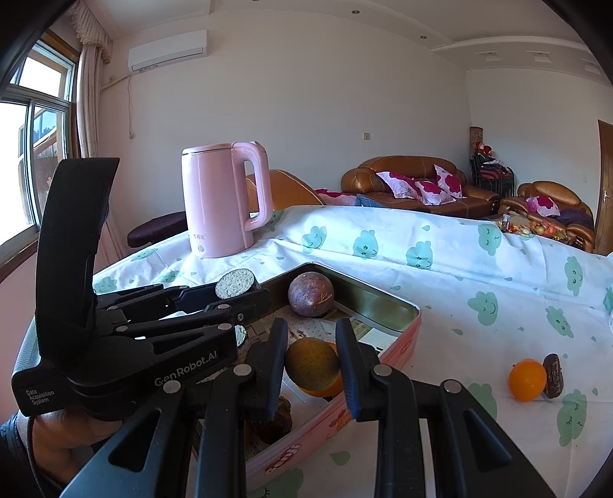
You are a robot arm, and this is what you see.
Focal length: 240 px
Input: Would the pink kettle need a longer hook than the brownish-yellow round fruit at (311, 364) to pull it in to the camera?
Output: yes
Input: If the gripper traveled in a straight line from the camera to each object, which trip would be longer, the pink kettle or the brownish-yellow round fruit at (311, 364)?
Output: the pink kettle
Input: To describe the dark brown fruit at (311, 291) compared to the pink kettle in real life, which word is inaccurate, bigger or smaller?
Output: bigger
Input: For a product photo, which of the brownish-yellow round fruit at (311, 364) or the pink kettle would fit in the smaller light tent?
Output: the brownish-yellow round fruit
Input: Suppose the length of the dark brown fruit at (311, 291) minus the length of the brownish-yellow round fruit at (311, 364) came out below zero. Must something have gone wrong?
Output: yes
